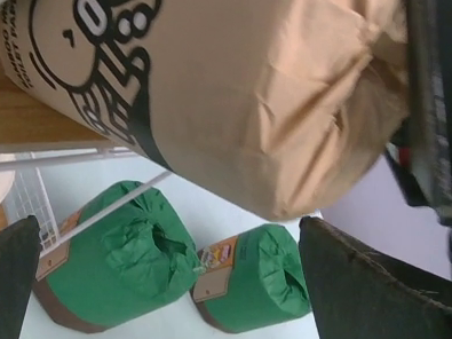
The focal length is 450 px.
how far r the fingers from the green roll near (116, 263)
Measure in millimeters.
~209 millimeters
